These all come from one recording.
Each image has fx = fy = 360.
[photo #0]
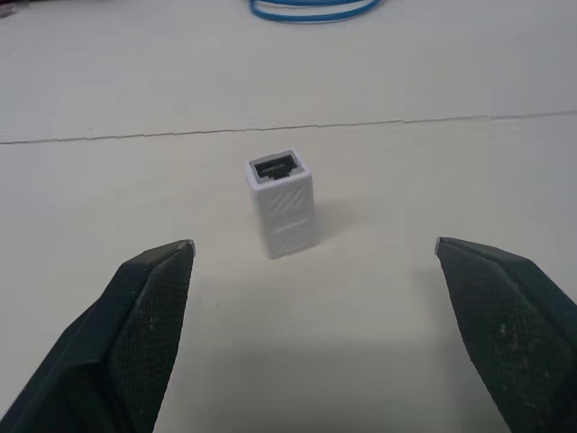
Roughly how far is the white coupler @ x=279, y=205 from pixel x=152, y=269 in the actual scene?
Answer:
0.058 m.
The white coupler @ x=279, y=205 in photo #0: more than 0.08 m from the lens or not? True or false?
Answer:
True.
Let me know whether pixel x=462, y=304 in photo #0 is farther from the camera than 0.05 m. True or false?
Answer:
True.
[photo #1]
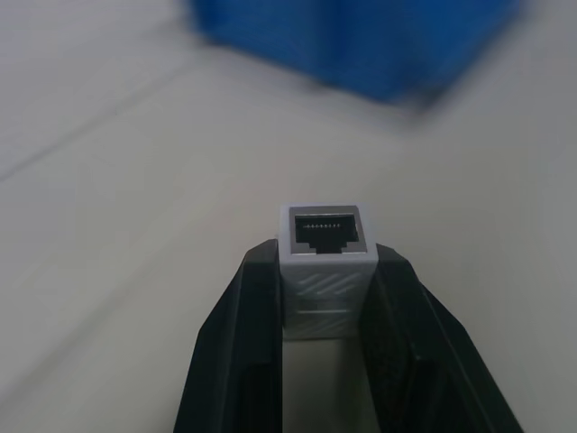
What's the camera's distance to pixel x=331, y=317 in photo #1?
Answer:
0.086 m.
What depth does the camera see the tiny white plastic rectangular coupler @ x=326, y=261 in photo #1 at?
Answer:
0.074 m.
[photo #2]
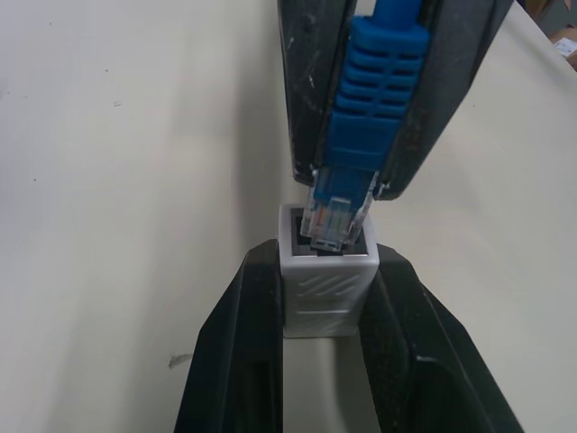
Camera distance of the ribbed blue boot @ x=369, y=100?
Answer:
0.055 m.
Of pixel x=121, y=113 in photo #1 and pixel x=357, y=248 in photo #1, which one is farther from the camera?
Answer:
Pixel x=121, y=113 in photo #1.
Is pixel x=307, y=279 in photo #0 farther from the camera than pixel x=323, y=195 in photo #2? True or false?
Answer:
True.
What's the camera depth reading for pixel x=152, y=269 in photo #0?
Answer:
0.075 m.
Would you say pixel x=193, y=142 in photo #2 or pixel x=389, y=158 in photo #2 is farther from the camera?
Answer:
Pixel x=193, y=142 in photo #2.
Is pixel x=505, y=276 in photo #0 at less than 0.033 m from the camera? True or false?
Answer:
False.
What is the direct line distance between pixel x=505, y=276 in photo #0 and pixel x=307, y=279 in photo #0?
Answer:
0.074 m.
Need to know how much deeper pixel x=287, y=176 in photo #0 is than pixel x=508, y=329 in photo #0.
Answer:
0.055 m.
